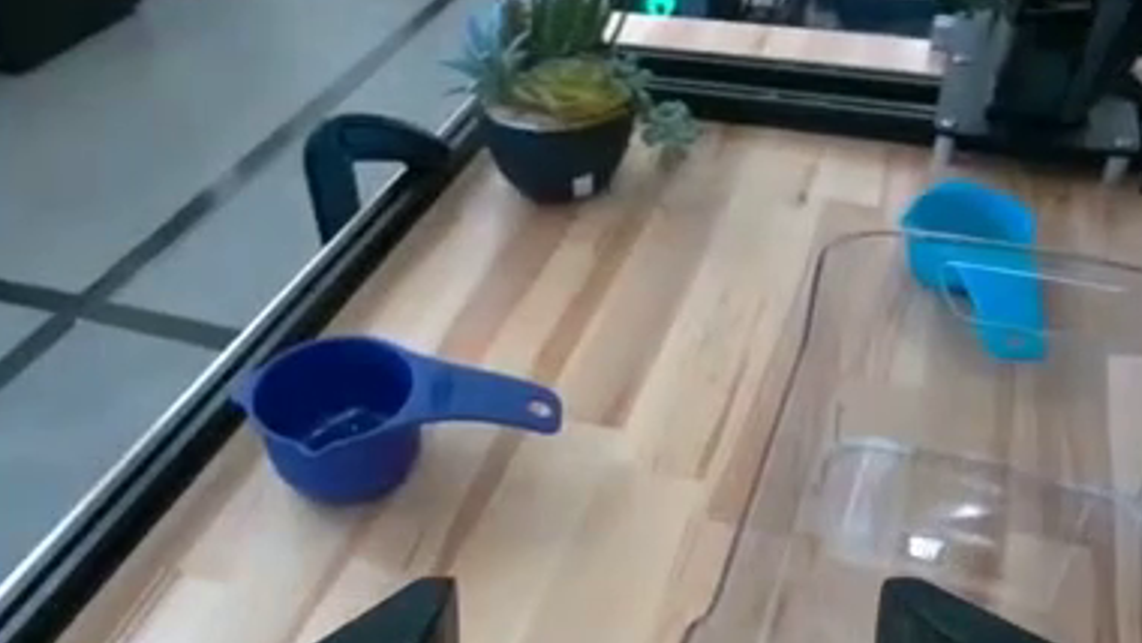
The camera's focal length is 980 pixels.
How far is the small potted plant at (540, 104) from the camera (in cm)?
60.9
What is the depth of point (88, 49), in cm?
324.6
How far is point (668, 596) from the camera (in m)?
0.403
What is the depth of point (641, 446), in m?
0.468
